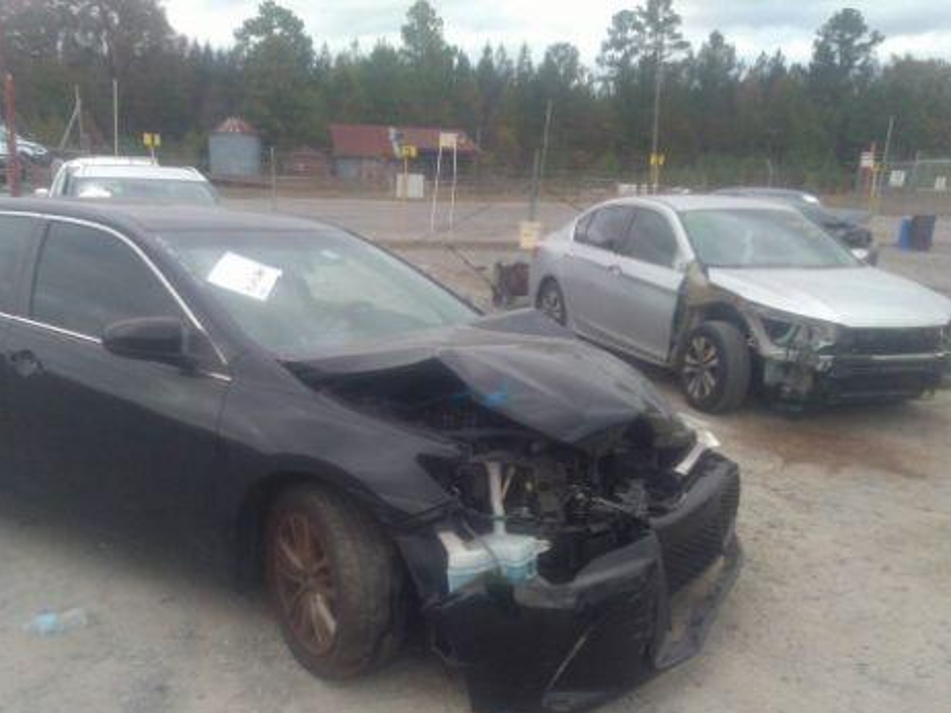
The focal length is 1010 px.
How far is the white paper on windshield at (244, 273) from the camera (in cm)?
410.9
